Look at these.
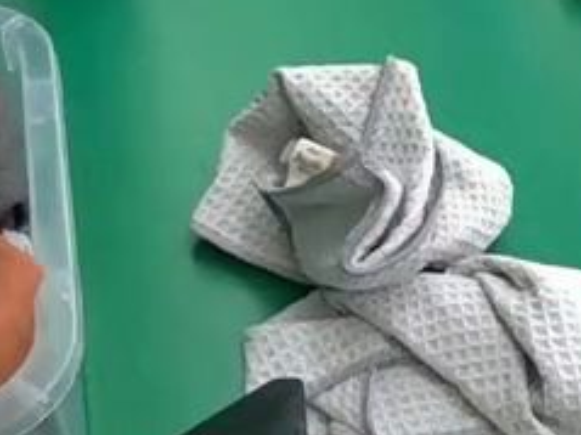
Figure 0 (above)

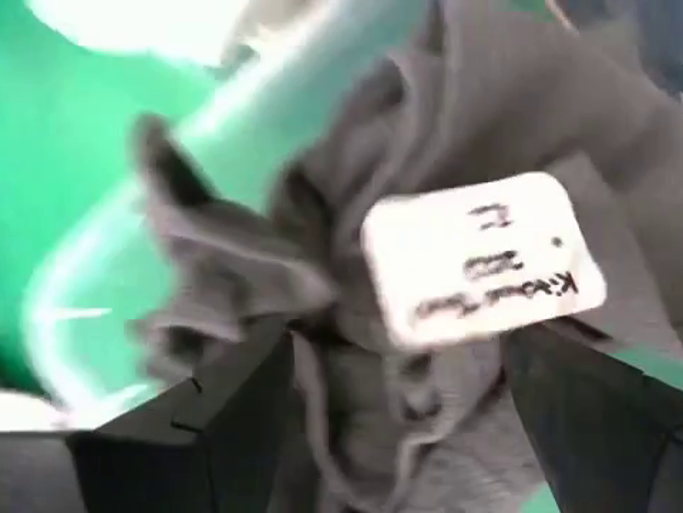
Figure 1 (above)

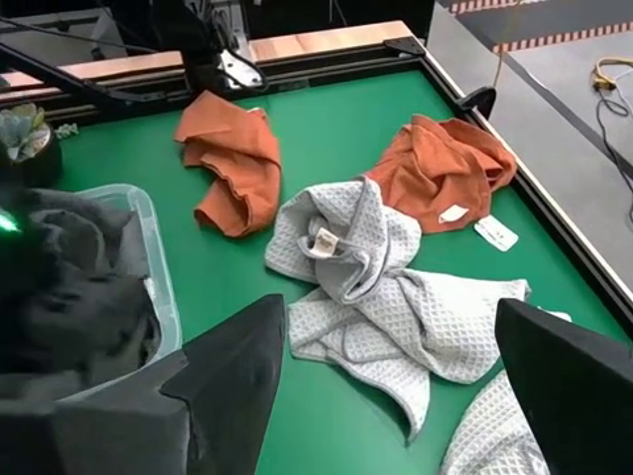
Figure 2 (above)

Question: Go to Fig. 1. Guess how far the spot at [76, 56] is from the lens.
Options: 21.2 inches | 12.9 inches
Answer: 12.9 inches

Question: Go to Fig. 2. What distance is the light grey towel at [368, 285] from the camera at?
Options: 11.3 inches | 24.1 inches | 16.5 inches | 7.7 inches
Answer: 16.5 inches

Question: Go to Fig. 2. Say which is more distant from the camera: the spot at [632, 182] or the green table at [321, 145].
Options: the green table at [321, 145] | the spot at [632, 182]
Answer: the spot at [632, 182]

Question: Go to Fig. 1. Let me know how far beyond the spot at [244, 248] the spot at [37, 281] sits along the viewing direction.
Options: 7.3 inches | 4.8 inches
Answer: 7.3 inches

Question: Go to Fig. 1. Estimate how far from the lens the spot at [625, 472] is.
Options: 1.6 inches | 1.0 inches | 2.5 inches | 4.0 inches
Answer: 2.5 inches

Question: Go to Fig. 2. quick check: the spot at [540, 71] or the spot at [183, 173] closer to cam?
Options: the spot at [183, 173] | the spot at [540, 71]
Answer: the spot at [183, 173]

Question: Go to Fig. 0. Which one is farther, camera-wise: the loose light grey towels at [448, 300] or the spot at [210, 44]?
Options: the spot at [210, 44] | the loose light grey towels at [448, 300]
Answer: the spot at [210, 44]

